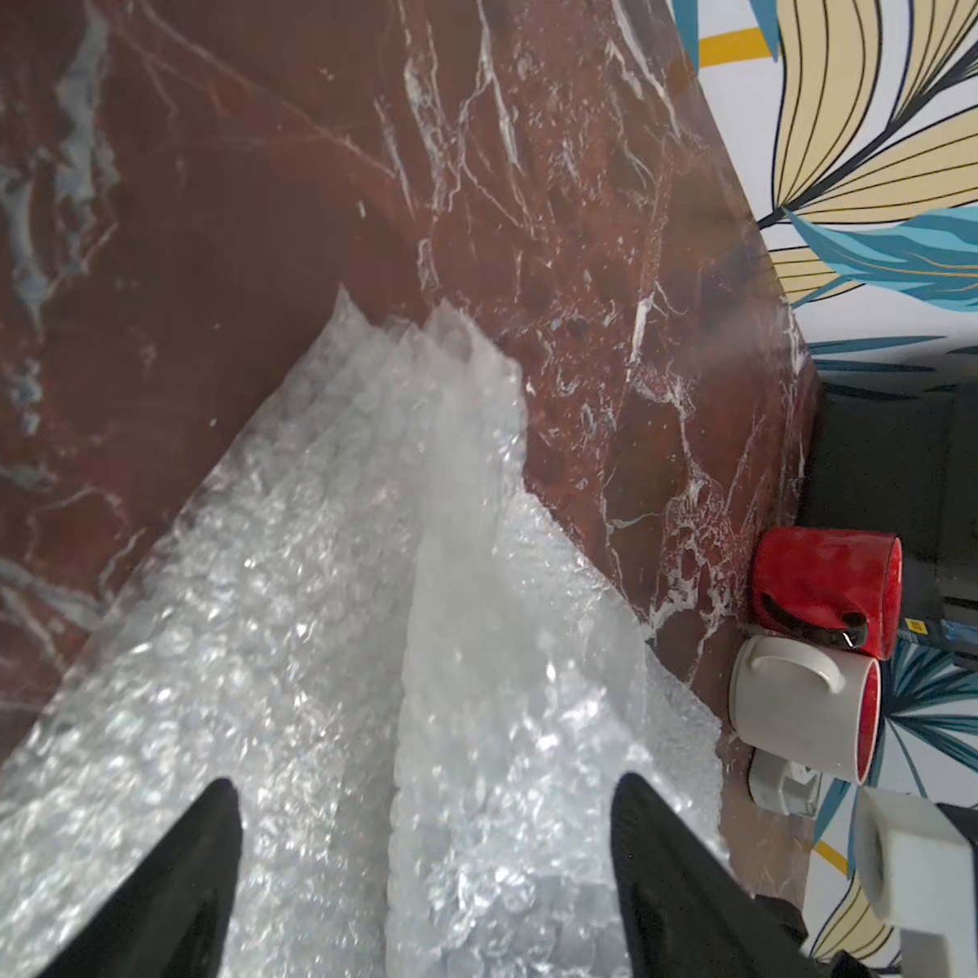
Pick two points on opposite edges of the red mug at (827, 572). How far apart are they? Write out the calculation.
Physical size ≈ 8.6 cm
Endpoints: (820, 645), (832, 529)
Apparent size = √((832 - 820)² + (645 - 529)²) = 117 px
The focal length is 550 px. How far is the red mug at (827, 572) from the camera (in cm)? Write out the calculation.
Distance = focal length × physical size / apparent size = 550 × 8.6 / 117 = 40.4 cm
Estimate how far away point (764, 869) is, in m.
0.53
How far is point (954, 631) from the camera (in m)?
0.54
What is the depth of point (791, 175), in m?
0.39
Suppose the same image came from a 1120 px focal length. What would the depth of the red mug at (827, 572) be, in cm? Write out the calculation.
Distance = focal length × physical size / apparent size = 1120 × 8.6 / 117 = 82.3 cm
